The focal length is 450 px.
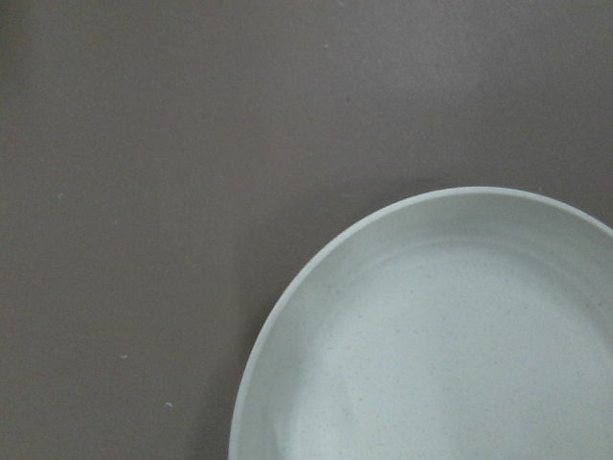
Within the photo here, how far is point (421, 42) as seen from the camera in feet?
0.705

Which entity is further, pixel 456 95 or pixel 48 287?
pixel 456 95

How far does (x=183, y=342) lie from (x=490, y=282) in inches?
5.15

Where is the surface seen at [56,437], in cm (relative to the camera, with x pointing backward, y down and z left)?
(-16.6, 7.7, 9.4)

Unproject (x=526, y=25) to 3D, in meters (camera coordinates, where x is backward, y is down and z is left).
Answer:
(-0.226, -0.105, -0.112)

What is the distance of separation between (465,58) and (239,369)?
178 mm

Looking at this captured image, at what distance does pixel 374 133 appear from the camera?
20.4 cm

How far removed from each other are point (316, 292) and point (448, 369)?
0.066 meters

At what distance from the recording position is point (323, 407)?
0.176 m

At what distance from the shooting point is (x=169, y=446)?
6.75 inches

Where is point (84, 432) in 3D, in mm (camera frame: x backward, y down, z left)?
(-168, 75, 84)

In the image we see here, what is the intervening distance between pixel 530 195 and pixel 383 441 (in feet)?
0.373

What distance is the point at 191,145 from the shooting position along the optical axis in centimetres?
19.0

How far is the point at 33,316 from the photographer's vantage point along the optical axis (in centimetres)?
17.1

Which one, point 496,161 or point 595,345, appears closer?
point 595,345

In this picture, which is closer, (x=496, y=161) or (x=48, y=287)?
(x=48, y=287)

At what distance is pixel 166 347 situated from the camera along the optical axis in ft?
0.579

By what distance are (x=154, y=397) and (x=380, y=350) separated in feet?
0.299

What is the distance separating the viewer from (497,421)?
0.183m

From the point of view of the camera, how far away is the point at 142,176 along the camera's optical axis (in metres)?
0.185
